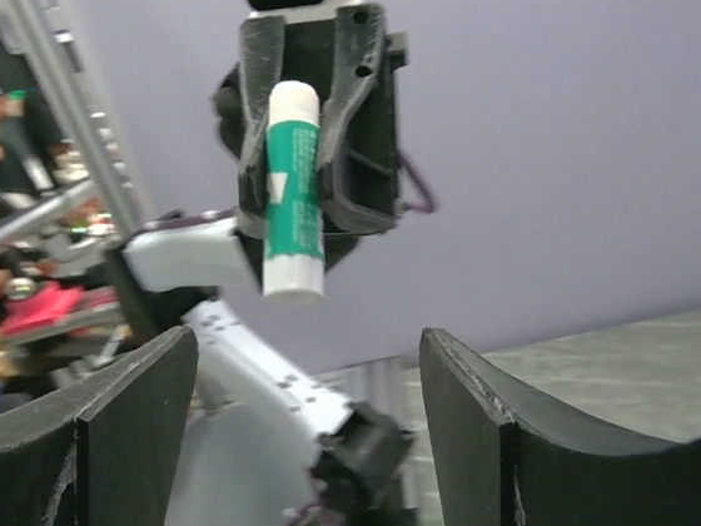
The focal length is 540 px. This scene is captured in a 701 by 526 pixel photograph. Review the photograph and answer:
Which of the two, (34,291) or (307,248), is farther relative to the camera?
(34,291)

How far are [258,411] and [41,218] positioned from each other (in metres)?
0.504

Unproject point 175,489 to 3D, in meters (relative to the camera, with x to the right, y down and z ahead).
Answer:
(-0.233, 0.301, 0.706)

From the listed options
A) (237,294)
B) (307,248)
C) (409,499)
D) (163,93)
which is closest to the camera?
(307,248)

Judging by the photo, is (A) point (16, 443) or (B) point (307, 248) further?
(B) point (307, 248)

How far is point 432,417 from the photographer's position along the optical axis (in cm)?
13.5

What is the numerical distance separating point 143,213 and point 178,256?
0.305 meters

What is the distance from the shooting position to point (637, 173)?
27.92 inches

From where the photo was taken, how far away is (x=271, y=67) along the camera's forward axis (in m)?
0.231

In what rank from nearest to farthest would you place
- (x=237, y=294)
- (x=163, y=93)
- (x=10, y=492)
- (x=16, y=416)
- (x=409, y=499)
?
(x=10, y=492), (x=16, y=416), (x=409, y=499), (x=163, y=93), (x=237, y=294)

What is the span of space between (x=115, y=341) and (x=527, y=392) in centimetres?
116.4

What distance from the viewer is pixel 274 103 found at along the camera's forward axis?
18.5 cm

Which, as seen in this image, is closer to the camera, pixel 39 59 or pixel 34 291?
pixel 39 59

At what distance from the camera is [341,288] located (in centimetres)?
78.1

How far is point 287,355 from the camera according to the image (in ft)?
2.744

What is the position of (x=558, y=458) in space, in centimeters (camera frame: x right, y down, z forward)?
(2.3, 2.2, 6.2)

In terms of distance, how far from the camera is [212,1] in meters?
0.651

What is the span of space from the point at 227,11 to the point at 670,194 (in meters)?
0.611

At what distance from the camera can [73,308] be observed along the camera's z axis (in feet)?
4.245

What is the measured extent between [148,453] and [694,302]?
0.865 meters

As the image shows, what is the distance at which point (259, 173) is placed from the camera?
0.173 meters

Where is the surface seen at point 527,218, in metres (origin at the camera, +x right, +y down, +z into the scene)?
(0.235, -0.059, 0.733)

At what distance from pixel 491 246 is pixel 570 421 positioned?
27.12 inches
